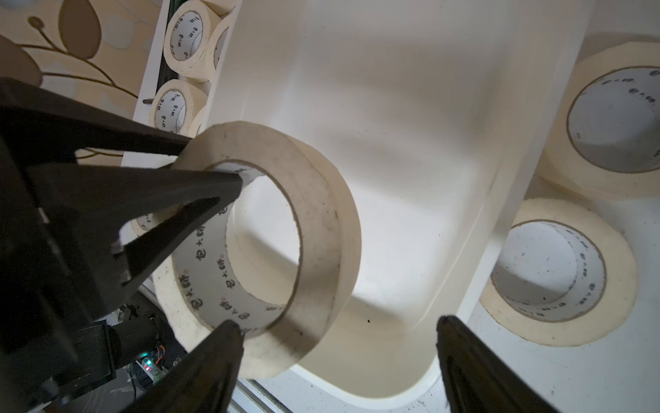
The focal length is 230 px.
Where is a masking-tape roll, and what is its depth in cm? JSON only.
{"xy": [567, 320], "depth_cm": 19.4}
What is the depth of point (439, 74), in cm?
26.8
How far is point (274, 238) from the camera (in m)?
0.337
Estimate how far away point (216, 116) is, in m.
0.301
